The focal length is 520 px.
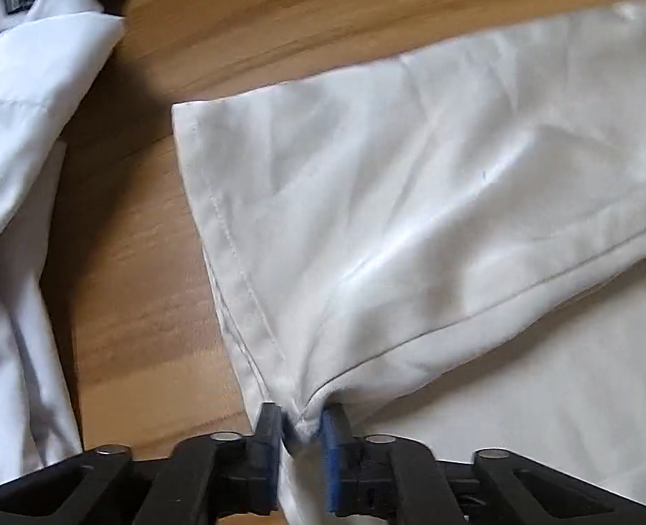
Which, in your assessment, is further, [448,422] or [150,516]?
[448,422]

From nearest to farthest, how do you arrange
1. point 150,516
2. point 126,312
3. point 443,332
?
point 150,516
point 443,332
point 126,312

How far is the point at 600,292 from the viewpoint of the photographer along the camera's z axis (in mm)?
165

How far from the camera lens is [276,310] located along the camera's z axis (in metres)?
0.181

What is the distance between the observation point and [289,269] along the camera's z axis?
0.189m

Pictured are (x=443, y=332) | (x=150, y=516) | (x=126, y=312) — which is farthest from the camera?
(x=126, y=312)

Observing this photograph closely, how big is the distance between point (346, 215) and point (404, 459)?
0.116 metres

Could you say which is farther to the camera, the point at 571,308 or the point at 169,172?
the point at 169,172

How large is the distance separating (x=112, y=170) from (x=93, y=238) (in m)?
0.038

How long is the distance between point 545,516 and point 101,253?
22.0 centimetres

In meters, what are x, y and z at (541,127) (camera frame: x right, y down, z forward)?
(0.084, -0.052, 0.184)

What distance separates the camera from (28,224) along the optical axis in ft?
0.752

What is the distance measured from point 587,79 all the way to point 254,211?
0.495ft

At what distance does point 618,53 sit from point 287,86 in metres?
0.152

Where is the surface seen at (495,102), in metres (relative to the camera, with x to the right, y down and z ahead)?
(0.069, -0.064, 0.195)

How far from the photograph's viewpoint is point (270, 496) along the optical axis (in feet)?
0.315

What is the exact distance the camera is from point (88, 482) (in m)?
0.074

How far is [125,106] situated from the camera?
0.886ft

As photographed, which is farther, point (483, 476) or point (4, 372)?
point (4, 372)

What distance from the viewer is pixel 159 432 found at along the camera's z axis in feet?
0.632

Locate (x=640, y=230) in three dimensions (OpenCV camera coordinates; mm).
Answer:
(111, -12, 159)

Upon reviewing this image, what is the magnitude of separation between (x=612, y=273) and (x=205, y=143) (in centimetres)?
16.4

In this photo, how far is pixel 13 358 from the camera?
0.199 meters
